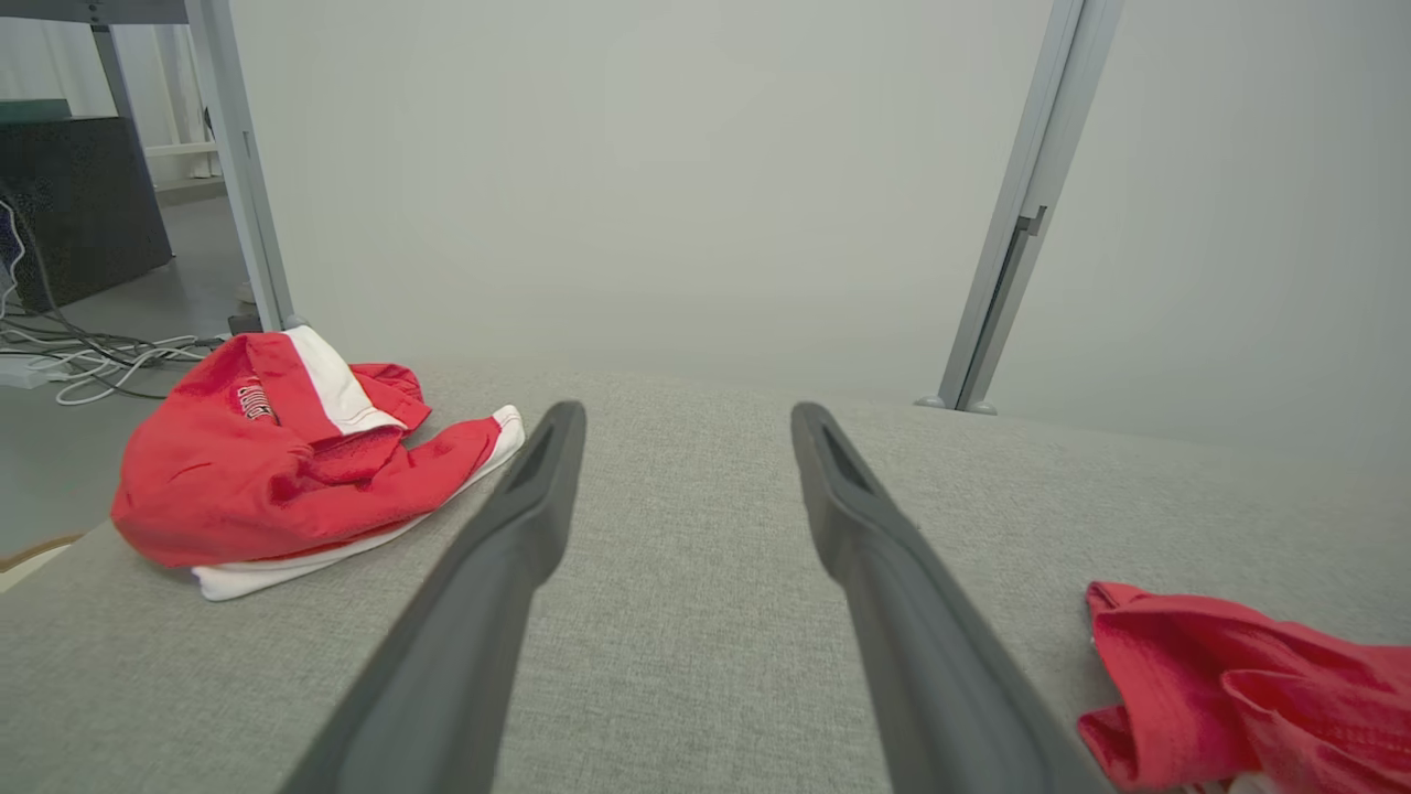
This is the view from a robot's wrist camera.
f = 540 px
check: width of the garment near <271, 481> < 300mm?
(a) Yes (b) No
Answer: a
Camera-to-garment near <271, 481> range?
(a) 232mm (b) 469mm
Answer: a
